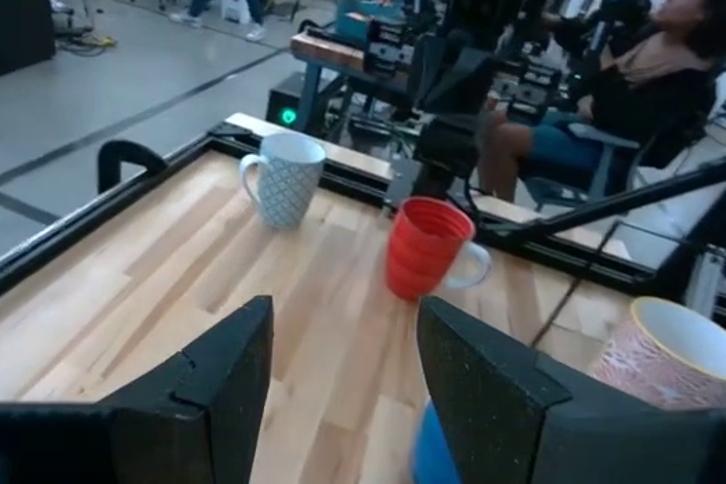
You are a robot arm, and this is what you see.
Input: From the camera's viewpoint, would 'go right of the red mug at (414,241)' be a good hint for finding the coral-patterned mug at (672,358)?
A: no
B: yes
Output: B
Input: Which of the red mug at (414,241) or the coral-patterned mug at (672,358) does not have the other one to its right, from the camera's view?
A: the red mug
B: the coral-patterned mug
Output: B
Input: Would the red mug at (414,241) have a bigger row number than the coral-patterned mug at (672,358) in an image array where row 0 is the top?
A: yes
B: no
Output: B
